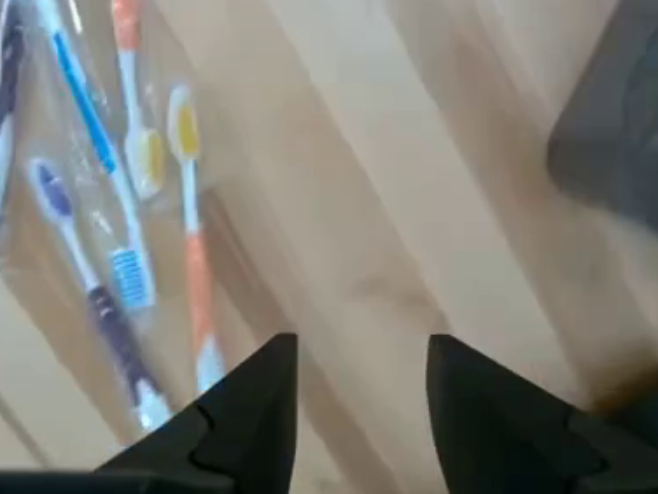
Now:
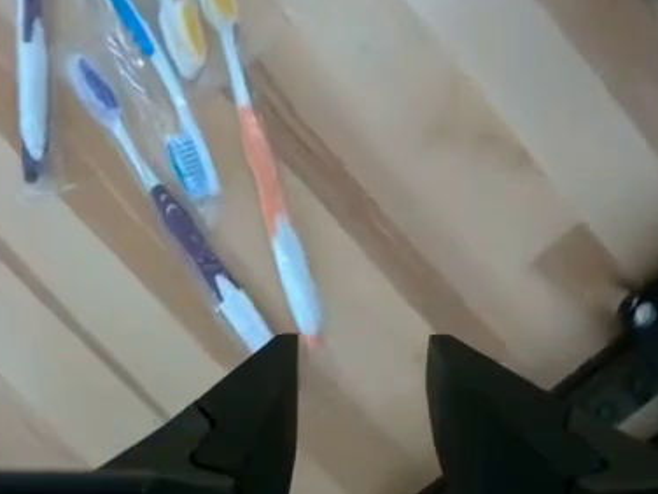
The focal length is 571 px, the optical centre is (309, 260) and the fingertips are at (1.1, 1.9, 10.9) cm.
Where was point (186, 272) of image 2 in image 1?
[112, 370]
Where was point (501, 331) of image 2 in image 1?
[391, 464]
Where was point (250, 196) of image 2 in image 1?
[183, 314]
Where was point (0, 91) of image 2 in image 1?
out of view
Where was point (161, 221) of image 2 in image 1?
[95, 321]
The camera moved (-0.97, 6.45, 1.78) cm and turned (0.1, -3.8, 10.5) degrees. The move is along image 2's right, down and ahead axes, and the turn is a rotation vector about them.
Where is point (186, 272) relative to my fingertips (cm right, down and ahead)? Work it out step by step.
Match in image 1: (112, 370)
Lens distortion: small
Without the rotation = (112, 370) rotated by (-0.1, 3.8, -10.5) degrees = (176, 399)
Shift in y = 399 - 272 = 127 px
Pixels from centre = 399 - 260 = 139 px
Depth = (focal length * move down - pixels from centre * move ahead) / shift = (571 * 6.45 - 139 * 1.78) / 127 = (3682.95 - 247.42) / 127 = 3435.53 / 127 = 27.1 cm
Right of the camera = (x - centre x) * depth / focal length = (186 - 309) * 27.1 / 571 = -5.8 cm
Down from the camera = (y - centre y) * depth / focal length = (272 - 260) * 27.1 / 571 = 0.6 cm
From the fingertips = (right, down, depth) - fingertips = (-5.8, 0.6, 27.1) - (1.1, 1.9, 10.9) = (-6.9, -1.3, 16.2) cm
Between the fingers? no
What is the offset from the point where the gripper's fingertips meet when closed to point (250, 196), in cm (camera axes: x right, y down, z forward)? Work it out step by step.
Match in image 1: (183, 314)
Lens distortion: small
Without the rotation = (183, 314) rotated by (-0.1, 3.8, -10.5) degrees = (234, 333)
Shift in y = 333 - 196 = 137 px
Pixels from centre = 333 - 260 = 73 px
Depth = (focal length * move down - pixels from centre * move ahead) / shift = (571 * 6.45 - 73 * 1.78) / 137 = (3682.95 - 129.94) / 137 = 3553.01 / 137 = 25.9 cm
Right of the camera = (x - centre x) * depth / focal length = (250 - 309) * 25.9 / 571 = -2.7 cm
Down from the camera = (y - centre y) * depth / focal length = (196 - 260) * 25.9 / 571 = -2.9 cm
From the fingertips = (right, down, depth) - fingertips = (-2.7, -2.9, 25.9) - (1.1, 1.9, 10.9) = (-3.8, -4.8, 15.0) cm
Between the fingers? no
